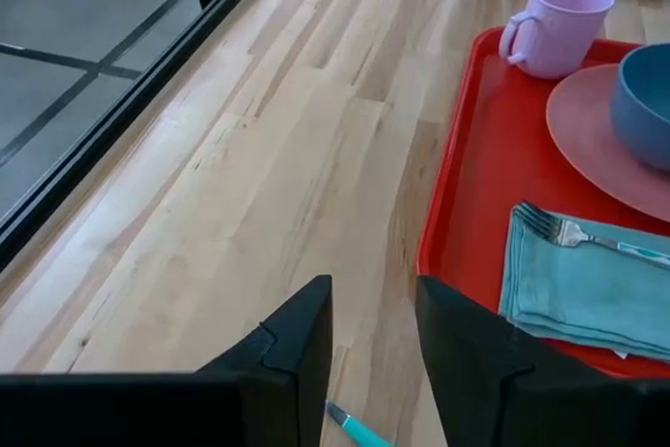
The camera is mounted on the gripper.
Within the frame, could more equal-width items be lined up side by side to the right of the teal napkin at (586, 296) than to its left? No
In the camera view, which side of the fork at (556, 229), right or left, faces toward the gripper? Left
